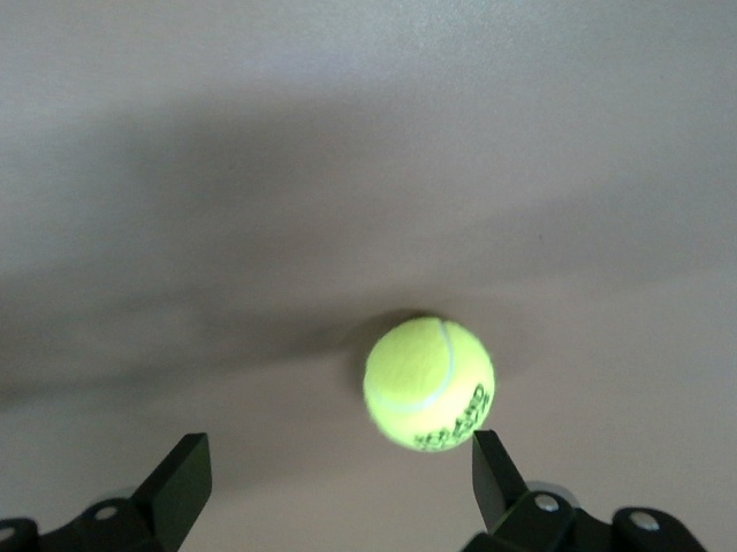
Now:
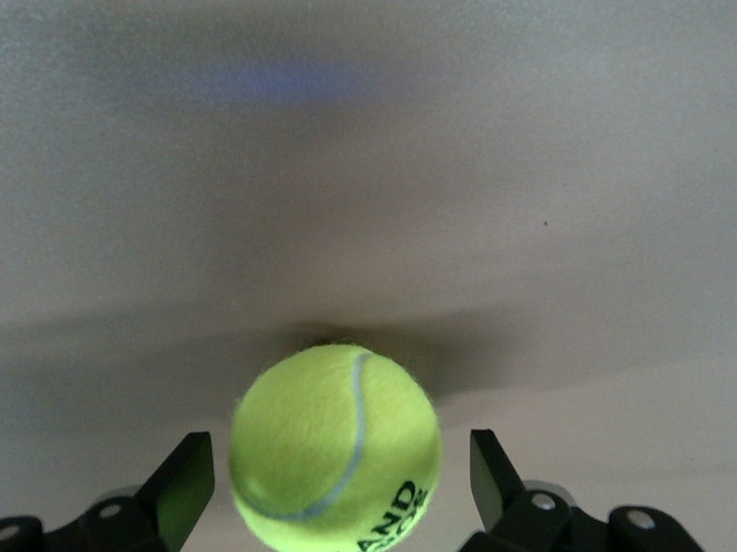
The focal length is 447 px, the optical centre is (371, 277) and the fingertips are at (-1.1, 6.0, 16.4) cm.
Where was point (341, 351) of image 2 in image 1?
[429, 320]
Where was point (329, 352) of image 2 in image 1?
[422, 321]
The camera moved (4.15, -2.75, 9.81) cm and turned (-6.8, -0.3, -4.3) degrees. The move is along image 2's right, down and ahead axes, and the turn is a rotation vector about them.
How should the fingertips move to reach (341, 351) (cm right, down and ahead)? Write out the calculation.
In image 1: (429, 320)
Lens distortion: small
Corrected for the turn = (429, 320) rotated by (6.8, 0.3, 4.3) degrees = (430, 271)
Parallax in x = 430 - 341 = 89 px
Pixels from centre = 430 - 371 = 59 px
Depth = (focal length × move right - pixels from centre × move ahead) / parallax = (447 × 4.15 - 59 × 9.81) / 89 = (1855.05 - 578.79) / 89 = 1276.26 / 89 = 14.3 cm
Right of the camera = (x - centre x) × depth / focal length = (341 - 371) × 14.3 / 447 = -1.0 cm
Down from the camera = (y - centre y) × depth / focal length = (351 - 277) × 14.3 / 447 = 2.4 cm
Offset = (right, down, depth) - fingertips = (-1.0, 2.4, 14.3) - (-1.1, 6.0, 16.4) = (0.1, -3.6, -2.1) cm
Between the fingers? no
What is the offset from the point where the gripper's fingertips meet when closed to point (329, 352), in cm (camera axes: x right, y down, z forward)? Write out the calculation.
In image 1: (422, 321)
Lens distortion: small
Corrected for the turn = (422, 321) rotated by (6.8, 0.3, 4.3) degrees = (423, 272)
Parallax in x = 423 - 329 = 94 px
Pixels from centre = 423 - 371 = 52 px
Depth = (focal length × move right - pixels from centre × move ahead) / parallax = (447 × 4.15 - 52 × 9.81) / 94 = (1855.05 - 510.12) / 94 = 1344.93 / 94 = 14.3 cm
Right of the camera = (x - centre x) × depth / focal length = (329 - 371) × 14.3 / 447 = -1.3 cm
Down from the camera = (y - centre y) × depth / focal length = (352 - 277) × 14.3 / 447 = 2.4 cm
Offset = (right, down, depth) - fingertips = (-1.3, 2.4, 14.3) - (-1.1, 6.0, 16.4) = (-0.2, -3.6, -2.1) cm
Between the fingers? no
